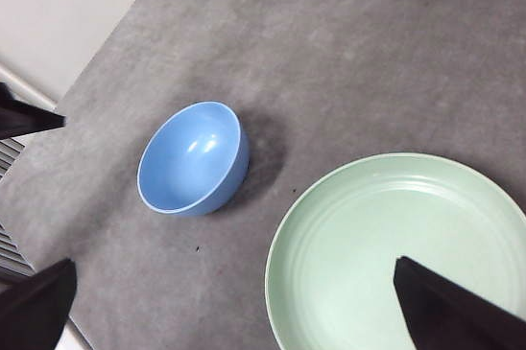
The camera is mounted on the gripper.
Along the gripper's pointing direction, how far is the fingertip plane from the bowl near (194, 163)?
37.9 cm
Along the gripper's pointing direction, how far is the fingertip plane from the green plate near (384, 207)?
22.5 cm
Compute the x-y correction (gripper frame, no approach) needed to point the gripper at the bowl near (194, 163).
Left 4.9 cm, then down 11.0 cm
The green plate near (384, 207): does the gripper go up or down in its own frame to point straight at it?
Down
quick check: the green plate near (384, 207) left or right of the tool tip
Right
